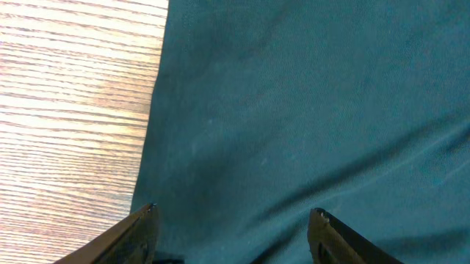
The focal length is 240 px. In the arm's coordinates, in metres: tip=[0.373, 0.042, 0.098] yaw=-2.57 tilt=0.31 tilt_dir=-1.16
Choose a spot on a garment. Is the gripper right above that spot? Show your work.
Garment: at (311, 113)
Where the gripper would land: (228, 154)
Gap right in the picture ≈ 0.068 m
Gap up in the picture ≈ 0.036 m
Picture right, in the arm's axes = (cos(yaw), sin(yaw)) = (cos(-2.57), sin(-2.57)) = (-0.841, -0.541)
Picture up, in the arm's axes = (-sin(yaw), cos(yaw)) = (0.541, -0.841)
Move = gap right * picture right + gap up * picture up = 0.068 * (-0.841, -0.541) + 0.036 * (0.541, -0.841) = (-0.038, -0.067) m
Target = tip + move = (0.373, 0.042) + (-0.038, -0.067) = (0.335, -0.025) m
Distance to move = sqrt((-0.038)^2 + (-0.067)^2) = 0.077 m
Lined up (within 0.02 m)? 0.077 >= 0.02, so no
